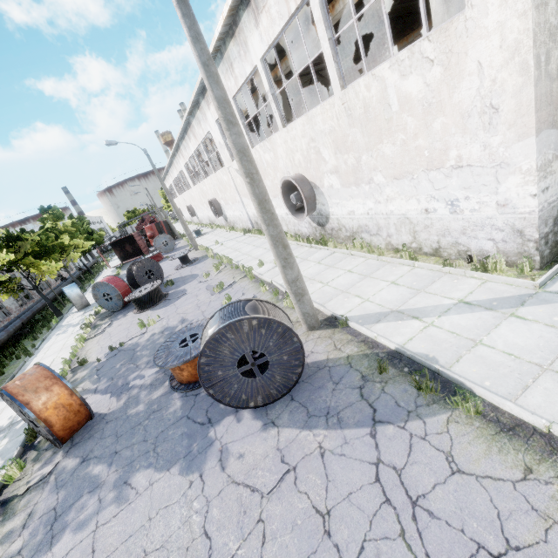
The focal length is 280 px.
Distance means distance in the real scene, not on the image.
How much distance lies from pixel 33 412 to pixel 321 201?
11535 millimetres

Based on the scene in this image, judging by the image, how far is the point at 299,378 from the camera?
5.71 metres

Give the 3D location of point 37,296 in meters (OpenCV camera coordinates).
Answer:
(-27.10, 2.01, 31.36)

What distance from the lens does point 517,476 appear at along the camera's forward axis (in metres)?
3.33

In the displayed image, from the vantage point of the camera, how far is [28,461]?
708 centimetres

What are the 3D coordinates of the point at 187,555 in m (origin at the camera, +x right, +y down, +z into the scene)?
(-1.27, 3.87, 3.90)

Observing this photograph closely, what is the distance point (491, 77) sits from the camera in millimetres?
5328

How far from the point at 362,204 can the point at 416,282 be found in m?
3.80

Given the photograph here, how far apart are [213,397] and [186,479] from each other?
140 cm

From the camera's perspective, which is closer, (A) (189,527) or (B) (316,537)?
(B) (316,537)

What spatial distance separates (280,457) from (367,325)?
3587mm

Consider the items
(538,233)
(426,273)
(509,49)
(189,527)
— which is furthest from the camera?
(426,273)

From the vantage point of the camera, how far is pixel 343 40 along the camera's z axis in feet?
61.1

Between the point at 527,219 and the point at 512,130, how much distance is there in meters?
1.87

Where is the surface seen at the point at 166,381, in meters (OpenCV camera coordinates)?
(-3.26, 2.95, 8.05)

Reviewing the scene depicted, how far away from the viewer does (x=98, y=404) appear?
27.2ft

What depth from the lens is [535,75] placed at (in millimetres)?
4859

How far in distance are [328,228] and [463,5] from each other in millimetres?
17273

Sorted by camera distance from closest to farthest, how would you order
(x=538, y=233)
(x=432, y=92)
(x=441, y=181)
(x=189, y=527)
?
(x=189, y=527), (x=538, y=233), (x=432, y=92), (x=441, y=181)

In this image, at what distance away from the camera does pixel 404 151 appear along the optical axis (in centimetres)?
765

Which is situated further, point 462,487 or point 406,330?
point 406,330

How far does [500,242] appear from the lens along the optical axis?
21.9ft

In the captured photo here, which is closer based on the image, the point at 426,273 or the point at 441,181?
the point at 441,181
